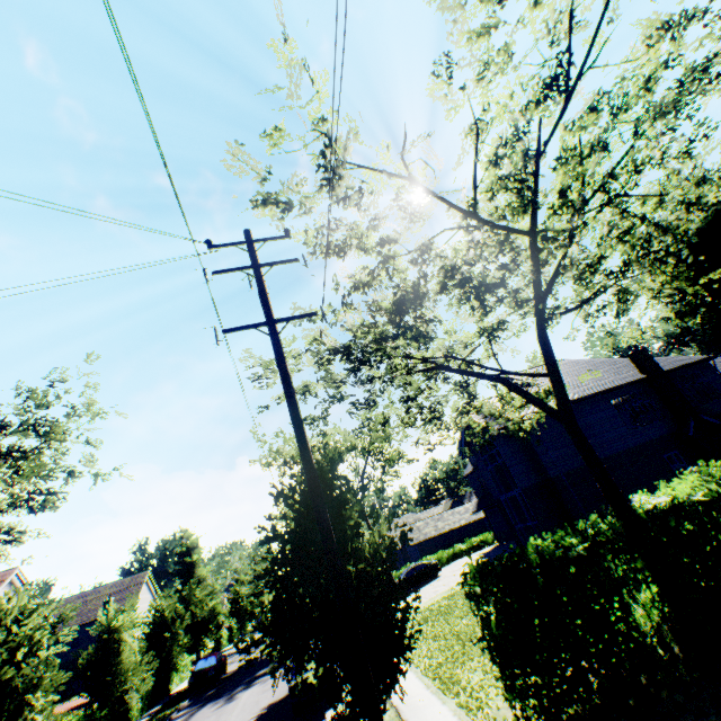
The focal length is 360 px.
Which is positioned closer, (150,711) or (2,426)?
(2,426)

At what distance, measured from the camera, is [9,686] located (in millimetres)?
11031

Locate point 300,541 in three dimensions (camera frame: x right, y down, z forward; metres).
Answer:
(-1.29, 3.88, 7.73)

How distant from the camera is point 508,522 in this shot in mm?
21656

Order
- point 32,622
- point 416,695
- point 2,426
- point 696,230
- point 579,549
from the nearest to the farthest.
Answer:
point 579,549 < point 416,695 < point 32,622 < point 2,426 < point 696,230

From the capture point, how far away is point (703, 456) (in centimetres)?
2014

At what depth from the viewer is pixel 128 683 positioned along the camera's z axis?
59.6ft

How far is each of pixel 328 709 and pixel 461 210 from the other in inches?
672

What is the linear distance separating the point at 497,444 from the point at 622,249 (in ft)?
45.6

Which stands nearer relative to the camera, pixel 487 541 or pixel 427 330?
pixel 427 330

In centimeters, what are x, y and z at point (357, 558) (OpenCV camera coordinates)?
(-6, 428, 781)

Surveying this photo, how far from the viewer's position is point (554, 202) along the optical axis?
1051cm

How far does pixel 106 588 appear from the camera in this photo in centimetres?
5219

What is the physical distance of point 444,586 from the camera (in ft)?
84.4

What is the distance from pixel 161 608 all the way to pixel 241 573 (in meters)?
56.5

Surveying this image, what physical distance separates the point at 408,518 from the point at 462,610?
44.1 m

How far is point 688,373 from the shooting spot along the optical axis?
23438mm

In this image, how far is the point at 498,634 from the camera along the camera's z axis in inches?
283

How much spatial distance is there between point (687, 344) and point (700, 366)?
53410 mm

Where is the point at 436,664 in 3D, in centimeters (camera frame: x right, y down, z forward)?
(281, 1124, 1334)

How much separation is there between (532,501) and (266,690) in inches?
672

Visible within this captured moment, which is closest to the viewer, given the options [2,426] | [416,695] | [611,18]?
[611,18]

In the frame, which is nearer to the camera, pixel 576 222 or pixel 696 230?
pixel 576 222
